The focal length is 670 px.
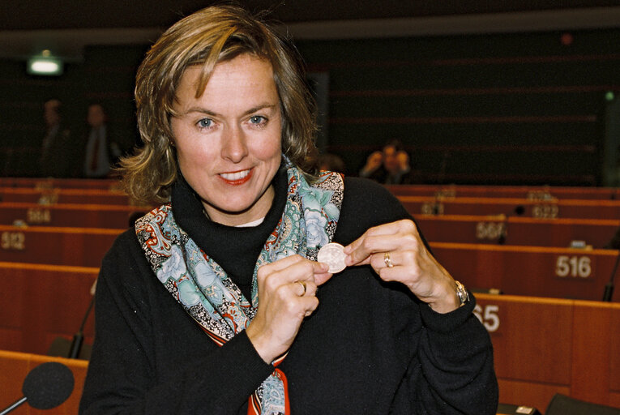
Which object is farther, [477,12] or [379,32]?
[379,32]

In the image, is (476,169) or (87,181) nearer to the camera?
(87,181)

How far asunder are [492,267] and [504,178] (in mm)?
8268

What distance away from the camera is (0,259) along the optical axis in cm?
520

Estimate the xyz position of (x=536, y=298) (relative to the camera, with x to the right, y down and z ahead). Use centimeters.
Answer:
(94, 38, 281)

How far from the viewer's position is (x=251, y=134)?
1267mm

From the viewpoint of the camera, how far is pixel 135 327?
4.20ft

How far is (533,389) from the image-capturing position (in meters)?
2.79

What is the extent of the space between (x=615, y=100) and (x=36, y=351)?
10576 mm

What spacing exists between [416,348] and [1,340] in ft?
9.35

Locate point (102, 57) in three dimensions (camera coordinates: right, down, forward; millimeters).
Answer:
(-4218, -3040, 13719)

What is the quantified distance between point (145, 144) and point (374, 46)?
11.4 metres

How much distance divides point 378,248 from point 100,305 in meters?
0.56

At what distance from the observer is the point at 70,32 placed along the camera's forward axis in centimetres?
1220

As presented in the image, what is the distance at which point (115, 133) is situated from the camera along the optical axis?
13688mm

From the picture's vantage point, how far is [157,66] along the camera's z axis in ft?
4.16

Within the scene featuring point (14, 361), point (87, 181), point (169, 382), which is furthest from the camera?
point (87, 181)

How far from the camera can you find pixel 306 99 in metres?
1.44

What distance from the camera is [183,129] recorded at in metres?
1.28

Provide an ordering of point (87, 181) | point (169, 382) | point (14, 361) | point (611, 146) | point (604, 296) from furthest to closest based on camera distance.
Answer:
point (611, 146)
point (87, 181)
point (604, 296)
point (14, 361)
point (169, 382)

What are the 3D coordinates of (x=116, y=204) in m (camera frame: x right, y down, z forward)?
(-2.12, -0.03, 7.38)

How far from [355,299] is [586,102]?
1133 centimetres
